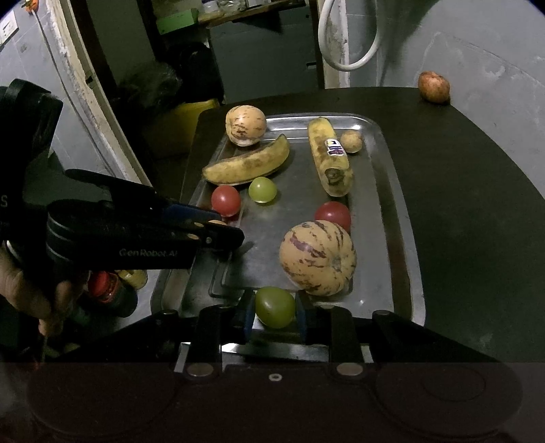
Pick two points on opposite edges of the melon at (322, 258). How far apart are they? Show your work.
Actual span ≈ 5.3 cm
Endpoints: (279, 248), (355, 267)
Apparent span = sqrt((355 - 279)^2 + (267 - 248)^2) = 78 px
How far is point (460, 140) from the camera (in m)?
0.286
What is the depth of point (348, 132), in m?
0.267
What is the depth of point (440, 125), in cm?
31.2
